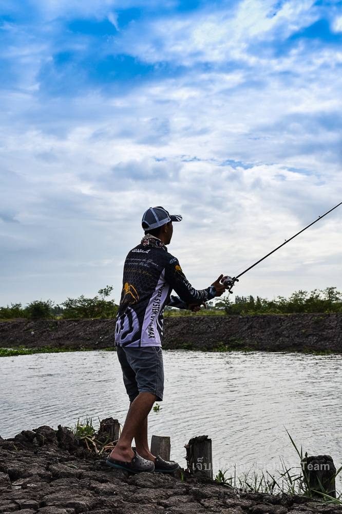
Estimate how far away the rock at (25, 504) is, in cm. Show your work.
Edges: (15, 502), (39, 504)
True size ≈ 17.0 cm
Apparent size = √((39 − 15)² + (504 − 502)²) = 24 px
Focal length ≈ 560 px
Depth = focal length × true size / apparent size = 560 × 17.0 / 24 = 396.7 cm
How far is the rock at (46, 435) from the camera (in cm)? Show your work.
Edges: (33, 438), (57, 438)
True size ≈ 24.9 cm
Apparent size = 57 − 33 = 24 px
Depth = focal length × true size / apparent size = 560 × 24.9 / 24 = 581.0 cm
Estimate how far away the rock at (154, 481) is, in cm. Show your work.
Edges: (127, 479), (176, 481)
True size ≈ 41.5 cm
Apparent size = √((176 − 127)² + (481 − 479)²) = 49 px
Depth = focal length × true size / apparent size = 560 × 41.5 / 49 = 474.3 cm
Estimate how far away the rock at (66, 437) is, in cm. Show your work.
Edges: (68, 427), (68, 451)
True size ≈ 25.3 cm
Apparent size = 451 − 427 = 24 px
Depth = focal length × true size / apparent size = 560 × 25.3 / 24 = 590.3 cm
